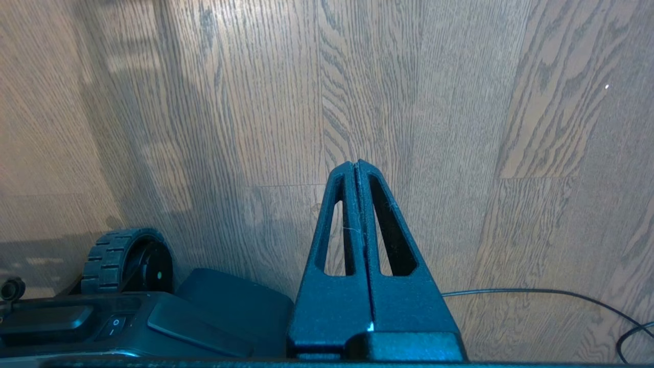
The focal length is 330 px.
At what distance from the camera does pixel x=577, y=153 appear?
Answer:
It's about 18.4 inches away.
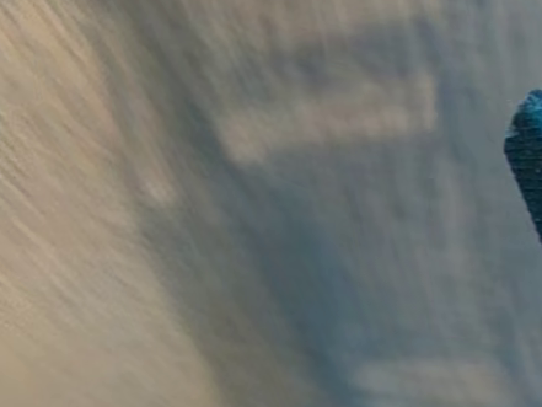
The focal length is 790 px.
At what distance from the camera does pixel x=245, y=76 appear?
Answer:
It's about 9.0 inches away.
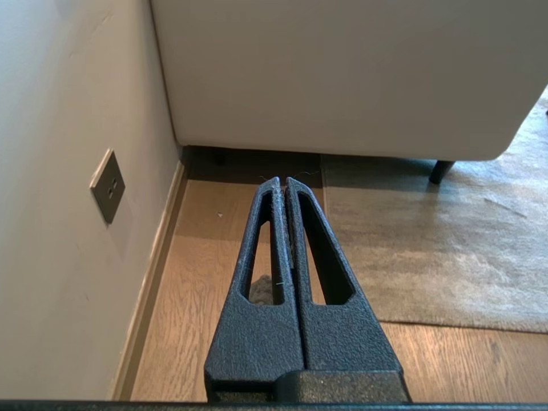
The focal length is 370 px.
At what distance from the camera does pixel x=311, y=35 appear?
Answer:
It's about 29.9 inches away.
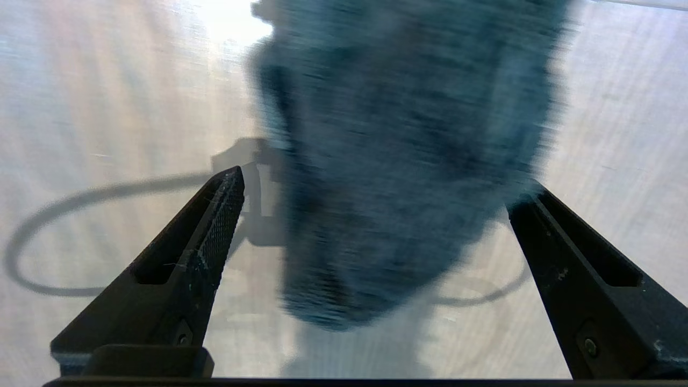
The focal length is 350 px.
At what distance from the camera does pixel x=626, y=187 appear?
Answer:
It's about 6.1 inches away.
